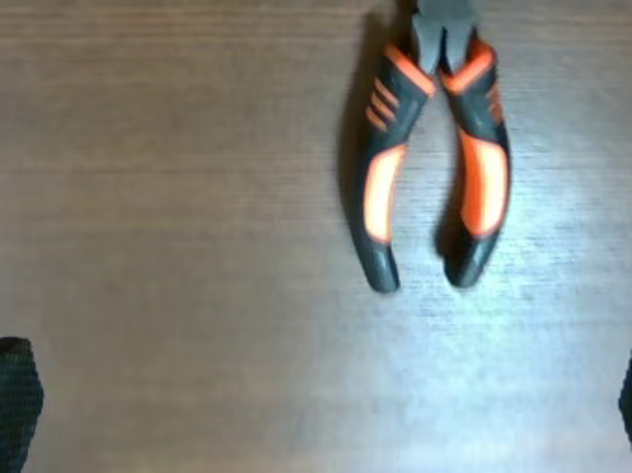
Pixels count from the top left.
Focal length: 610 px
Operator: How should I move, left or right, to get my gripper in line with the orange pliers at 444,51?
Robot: right
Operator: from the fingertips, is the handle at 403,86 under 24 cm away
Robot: yes
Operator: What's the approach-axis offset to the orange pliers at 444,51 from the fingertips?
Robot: 10.7 cm
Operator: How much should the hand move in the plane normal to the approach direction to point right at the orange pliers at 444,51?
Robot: right 3.4 cm, up 2.3 cm
